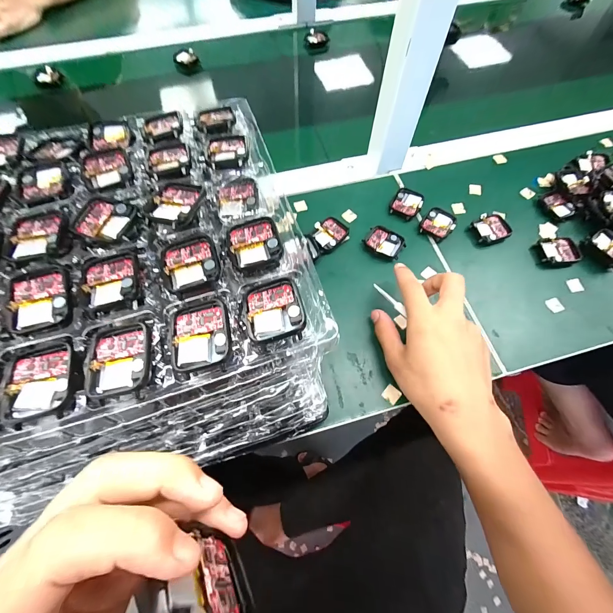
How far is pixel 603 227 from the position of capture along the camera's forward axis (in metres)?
0.37

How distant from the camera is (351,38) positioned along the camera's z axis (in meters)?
0.75

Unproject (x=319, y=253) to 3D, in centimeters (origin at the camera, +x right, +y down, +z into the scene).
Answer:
(1.6, -6.4, 36.4)

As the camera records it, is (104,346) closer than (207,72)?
Yes

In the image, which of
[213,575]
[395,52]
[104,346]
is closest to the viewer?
[213,575]

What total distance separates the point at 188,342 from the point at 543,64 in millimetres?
2207

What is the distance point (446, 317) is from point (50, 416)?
28.8 cm

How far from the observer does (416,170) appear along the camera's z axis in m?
0.44

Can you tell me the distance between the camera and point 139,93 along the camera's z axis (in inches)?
23.53

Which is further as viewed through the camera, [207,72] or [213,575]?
[207,72]

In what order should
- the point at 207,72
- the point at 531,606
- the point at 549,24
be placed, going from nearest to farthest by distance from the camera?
the point at 531,606, the point at 207,72, the point at 549,24

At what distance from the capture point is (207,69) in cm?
56.3

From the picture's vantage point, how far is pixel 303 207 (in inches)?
15.96

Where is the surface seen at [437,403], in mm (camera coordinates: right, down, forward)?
(109, 81, 252)

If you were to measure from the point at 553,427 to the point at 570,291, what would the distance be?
68.1cm

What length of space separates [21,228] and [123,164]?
90 mm

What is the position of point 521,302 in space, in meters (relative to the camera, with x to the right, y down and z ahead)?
(0.249, -0.004, 0.349)

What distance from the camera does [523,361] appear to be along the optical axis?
314 mm

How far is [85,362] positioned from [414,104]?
402mm

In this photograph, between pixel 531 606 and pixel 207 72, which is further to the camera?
pixel 207 72

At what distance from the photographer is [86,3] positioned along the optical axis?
0.70m

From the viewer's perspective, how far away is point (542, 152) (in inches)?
17.69

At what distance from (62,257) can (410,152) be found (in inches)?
17.45
